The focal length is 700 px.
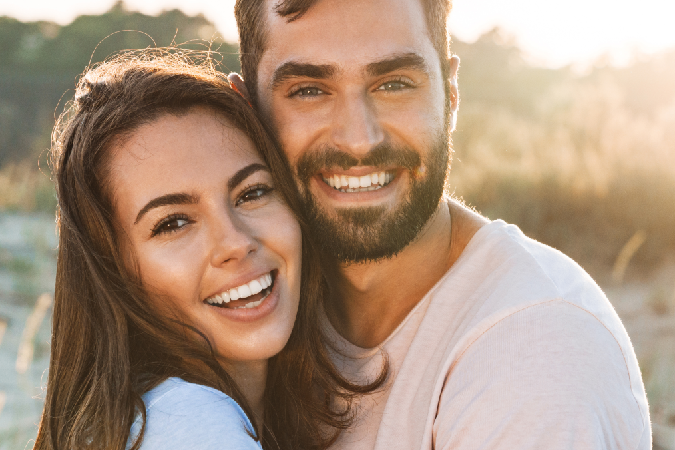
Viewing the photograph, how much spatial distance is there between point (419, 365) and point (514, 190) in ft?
25.0

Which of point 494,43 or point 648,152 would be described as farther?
point 494,43

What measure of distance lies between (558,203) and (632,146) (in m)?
2.16

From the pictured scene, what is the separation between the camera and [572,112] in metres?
14.3

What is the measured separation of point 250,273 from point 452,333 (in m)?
0.65

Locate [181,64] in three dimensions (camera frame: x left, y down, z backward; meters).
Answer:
(0.56, -0.58, -2.51)

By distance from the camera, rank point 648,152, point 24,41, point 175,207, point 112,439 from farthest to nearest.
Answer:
point 24,41 → point 648,152 → point 175,207 → point 112,439

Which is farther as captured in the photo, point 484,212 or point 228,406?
point 484,212

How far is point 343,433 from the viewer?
2251 millimetres

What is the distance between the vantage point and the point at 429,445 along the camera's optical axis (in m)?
1.90

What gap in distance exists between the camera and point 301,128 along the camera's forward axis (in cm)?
251

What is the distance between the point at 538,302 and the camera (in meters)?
1.83

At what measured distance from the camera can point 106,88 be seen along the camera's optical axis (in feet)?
7.56

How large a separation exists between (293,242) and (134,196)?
53cm

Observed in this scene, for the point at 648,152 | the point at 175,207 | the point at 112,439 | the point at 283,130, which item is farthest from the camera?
the point at 648,152

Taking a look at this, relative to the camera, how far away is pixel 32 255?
9.42 metres

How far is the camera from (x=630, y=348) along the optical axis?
6.46ft

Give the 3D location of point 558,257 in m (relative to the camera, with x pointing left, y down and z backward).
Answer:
(-0.68, 0.10, -2.14)

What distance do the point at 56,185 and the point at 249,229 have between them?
25.7 inches

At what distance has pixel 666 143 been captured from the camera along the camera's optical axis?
10.7 meters

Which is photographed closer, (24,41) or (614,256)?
(614,256)

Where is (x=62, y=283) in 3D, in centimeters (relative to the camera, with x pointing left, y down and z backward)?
(86, 19, -219)

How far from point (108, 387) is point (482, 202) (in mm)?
8139
